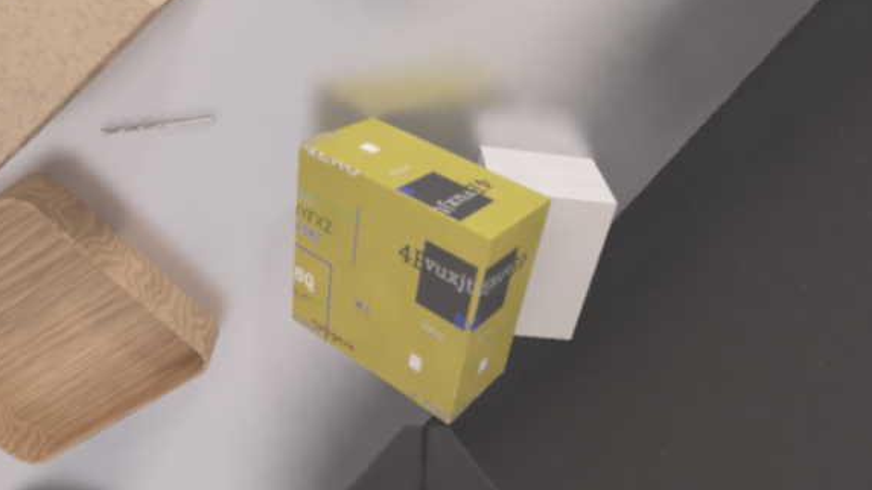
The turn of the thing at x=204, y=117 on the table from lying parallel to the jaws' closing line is 9 degrees.
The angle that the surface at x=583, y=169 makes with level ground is 90 degrees.
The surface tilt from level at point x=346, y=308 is 40 degrees.
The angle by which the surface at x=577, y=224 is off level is 0 degrees.
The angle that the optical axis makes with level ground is 56 degrees.
